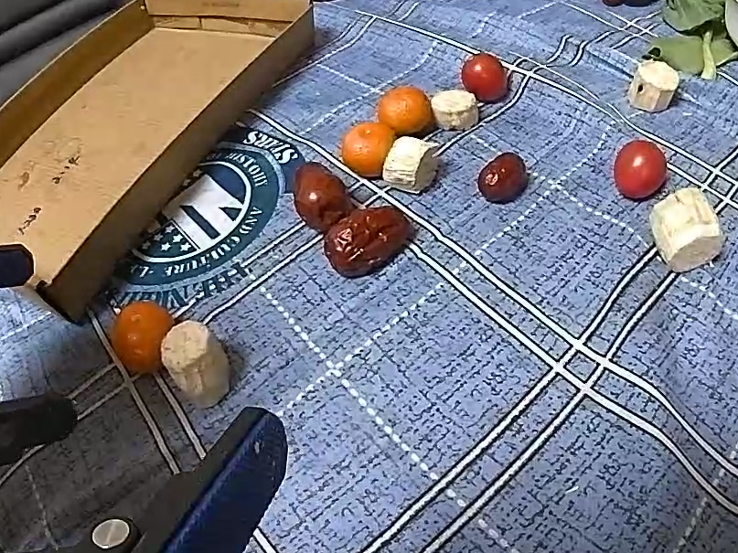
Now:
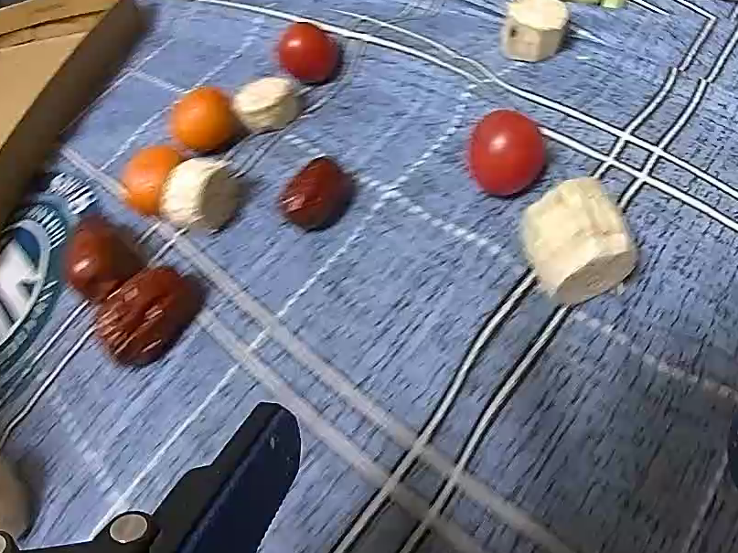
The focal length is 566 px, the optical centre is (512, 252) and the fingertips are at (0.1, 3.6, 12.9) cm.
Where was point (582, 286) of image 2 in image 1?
[688, 257]
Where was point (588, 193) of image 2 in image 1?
[696, 197]
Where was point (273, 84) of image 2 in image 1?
[461, 95]
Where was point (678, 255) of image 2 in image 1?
out of view
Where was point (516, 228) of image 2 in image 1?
[644, 219]
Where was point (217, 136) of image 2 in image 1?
[417, 125]
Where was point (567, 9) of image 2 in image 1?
[678, 76]
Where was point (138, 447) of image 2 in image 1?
[356, 331]
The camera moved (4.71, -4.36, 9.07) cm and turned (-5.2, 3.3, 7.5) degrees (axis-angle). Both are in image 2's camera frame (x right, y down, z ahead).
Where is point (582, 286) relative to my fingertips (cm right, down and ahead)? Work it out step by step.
Same point in image 1: (688, 257)
Lens distortion: small
Corrected for the turn = (688, 257) rotated by (5.2, -3.3, -7.5) degrees = (650, 185)
Shift in y = 185 - 286 = -101 px
Pixels from centre = 185 - 252 = -67 px
Depth = (focal length · move down - pixels from centre · move ahead) / shift = (566 · (-4.36) - (-67) · 9.07) / (-101) = (-2467.76 - (-607.69)) / (-101) = -1860.07 / (-101) = 18.4 cm
Right of the camera = (x - centre x) · depth / focal length = (582 - 512) · 18.4 / 566 = 2.3 cm
Down from the camera = (y - centre y) · depth / focal length = (286 - 252) · 18.4 / 566 = 1.1 cm
Offset = (right, down, depth) - fingertips = (2.3, 1.1, 18.4) - (0.1, 3.6, 12.9) = (2.2, -2.5, 5.5) cm
If I closed now, would that point be between the fingertips? no
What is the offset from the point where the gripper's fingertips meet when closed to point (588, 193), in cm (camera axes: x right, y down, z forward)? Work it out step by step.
Same point in image 1: (696, 197)
Lens distortion: small
Corrected for the turn = (696, 197) rotated by (5.2, -3.3, -7.5) degrees = (651, 124)
Shift in y = 124 - 193 = -69 px
Pixels from centre = 124 - 252 = -128 px
Depth = (focal length · move down - pixels from centre · move ahead) / shift = (566 · (-4.36) - (-128) · 9.07) / (-69) = (-2467.76 - (-1160.96)) / (-69) = -1306.8 / (-69) = 18.9 cm
Right of the camera = (x - centre x) · depth / focal length = (588 - 512) · 18.9 / 566 = 2.5 cm
Down from the camera = (y - centre y) · depth / focal length = (193 - 252) · 18.9 / 566 = -2.0 cm
Offset = (right, down, depth) - fingertips = (2.5, -2.0, 18.9) - (0.1, 3.6, 12.9) = (2.4, -5.6, 6.0) cm
If I closed now, would that point be between the fingertips? no
